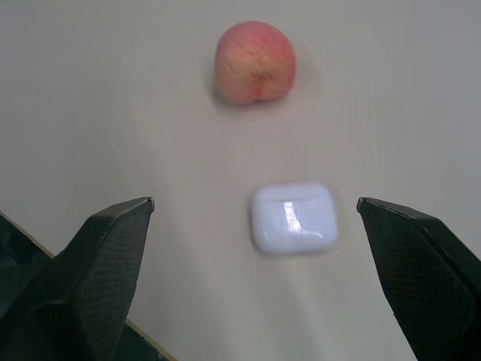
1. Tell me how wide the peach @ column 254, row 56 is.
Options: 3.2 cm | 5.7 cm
5.7 cm
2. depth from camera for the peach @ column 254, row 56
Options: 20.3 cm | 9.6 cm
20.3 cm
